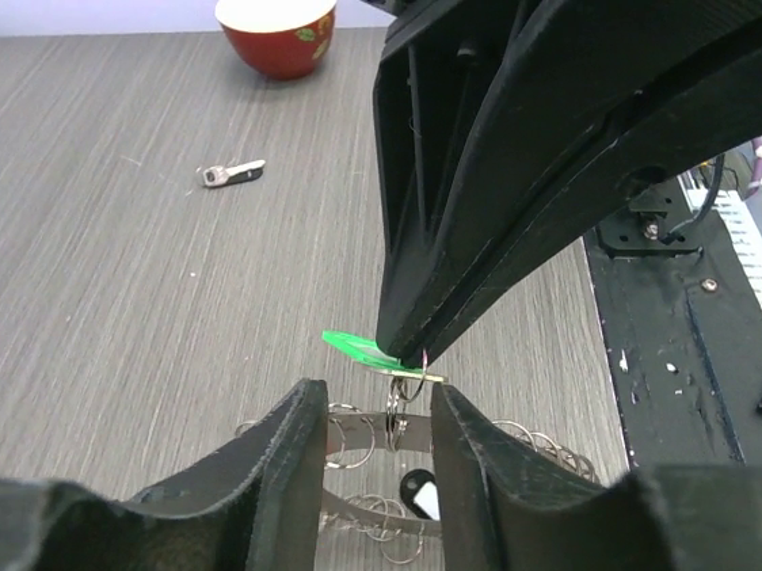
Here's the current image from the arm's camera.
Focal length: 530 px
With pixel columns counted from the left edge, is the centre column minus the small key located at x=216, y=176's column positive or negative?
(1) negative
(2) positive
=> (2) positive
Assuming x increases rightward, does the small key located at x=216, y=176 have a larger x-coordinate than the image's centre pixel?
(1) yes
(2) no
=> (2) no
